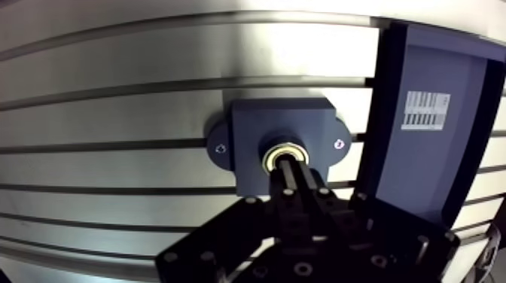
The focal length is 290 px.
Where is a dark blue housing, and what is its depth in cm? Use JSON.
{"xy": [248, 124], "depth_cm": 20.4}
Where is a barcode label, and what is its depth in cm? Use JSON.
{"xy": [427, 111], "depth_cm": 21.8}
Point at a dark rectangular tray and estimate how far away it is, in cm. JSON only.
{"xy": [422, 181], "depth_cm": 25.5}
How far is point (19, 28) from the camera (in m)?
0.183
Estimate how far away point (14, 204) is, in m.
0.276
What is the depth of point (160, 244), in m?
0.297
